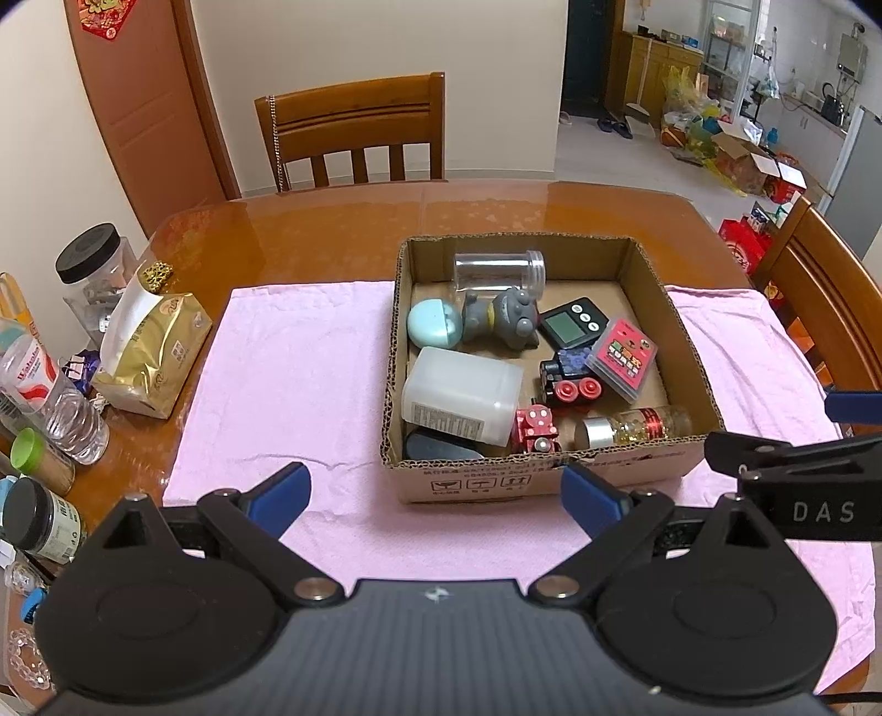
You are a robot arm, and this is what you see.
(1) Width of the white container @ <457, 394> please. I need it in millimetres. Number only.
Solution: 81
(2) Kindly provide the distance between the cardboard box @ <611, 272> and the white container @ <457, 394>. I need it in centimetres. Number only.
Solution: 26.4
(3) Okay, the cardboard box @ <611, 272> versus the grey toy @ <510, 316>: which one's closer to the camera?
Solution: grey toy
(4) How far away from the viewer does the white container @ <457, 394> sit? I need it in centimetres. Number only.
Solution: 28.8
